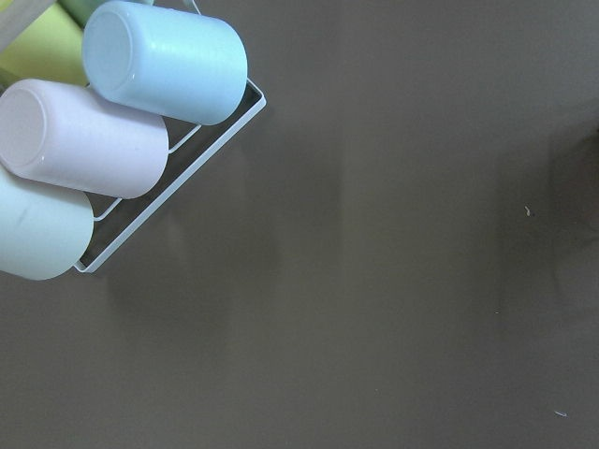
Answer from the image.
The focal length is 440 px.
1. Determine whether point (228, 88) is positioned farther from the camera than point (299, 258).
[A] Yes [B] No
[B] No
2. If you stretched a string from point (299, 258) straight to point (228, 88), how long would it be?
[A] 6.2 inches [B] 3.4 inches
[A] 6.2 inches
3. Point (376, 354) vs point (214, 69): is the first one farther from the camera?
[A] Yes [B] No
[A] Yes
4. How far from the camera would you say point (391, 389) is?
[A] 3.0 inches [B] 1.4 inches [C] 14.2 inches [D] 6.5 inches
[C] 14.2 inches
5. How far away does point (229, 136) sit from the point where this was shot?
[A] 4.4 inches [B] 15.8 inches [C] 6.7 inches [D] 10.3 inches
[B] 15.8 inches
